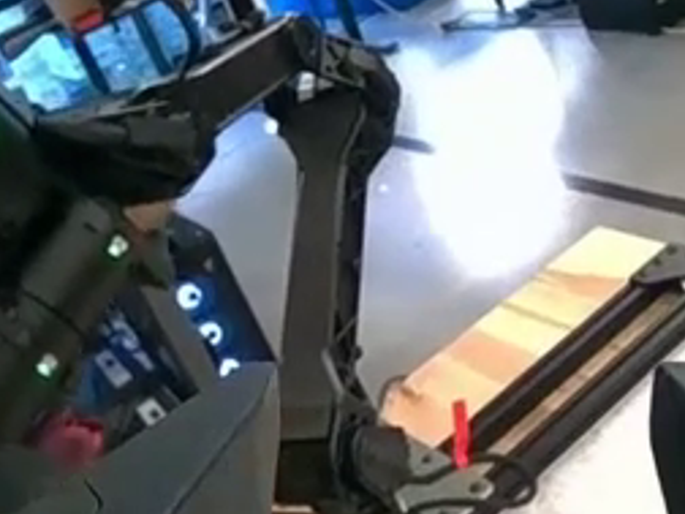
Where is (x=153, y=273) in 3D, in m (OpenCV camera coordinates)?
(-0.088, 0.008, 0.426)

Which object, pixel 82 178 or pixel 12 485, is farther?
pixel 82 178

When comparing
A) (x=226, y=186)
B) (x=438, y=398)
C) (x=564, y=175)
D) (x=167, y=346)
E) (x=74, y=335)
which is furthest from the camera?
(x=226, y=186)

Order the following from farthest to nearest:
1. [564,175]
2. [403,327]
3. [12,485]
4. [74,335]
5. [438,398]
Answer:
[564,175], [403,327], [438,398], [74,335], [12,485]

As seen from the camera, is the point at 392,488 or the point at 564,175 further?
the point at 564,175

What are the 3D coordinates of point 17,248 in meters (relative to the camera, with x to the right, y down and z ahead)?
(-0.135, -0.003, 0.379)

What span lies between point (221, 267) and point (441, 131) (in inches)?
62.76

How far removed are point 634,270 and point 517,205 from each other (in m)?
2.035

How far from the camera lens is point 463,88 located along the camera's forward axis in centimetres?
384.5

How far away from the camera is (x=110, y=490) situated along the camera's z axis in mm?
73

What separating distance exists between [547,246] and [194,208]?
5.739 feet

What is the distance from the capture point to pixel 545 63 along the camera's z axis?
373.7cm

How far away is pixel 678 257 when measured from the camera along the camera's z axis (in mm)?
772

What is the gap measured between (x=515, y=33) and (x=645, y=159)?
5.460 ft

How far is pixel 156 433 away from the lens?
0.085 metres

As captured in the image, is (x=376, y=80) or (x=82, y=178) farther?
(x=376, y=80)

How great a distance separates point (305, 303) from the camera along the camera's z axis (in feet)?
1.821

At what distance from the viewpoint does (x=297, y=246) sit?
21.90 inches

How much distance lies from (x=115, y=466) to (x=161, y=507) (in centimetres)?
1.0

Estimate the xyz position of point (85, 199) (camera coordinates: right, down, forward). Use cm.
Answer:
(-11.3, -2.5, 40.3)

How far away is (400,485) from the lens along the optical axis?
0.578m

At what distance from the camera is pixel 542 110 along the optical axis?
3373 millimetres

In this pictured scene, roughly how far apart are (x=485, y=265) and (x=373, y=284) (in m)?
0.360
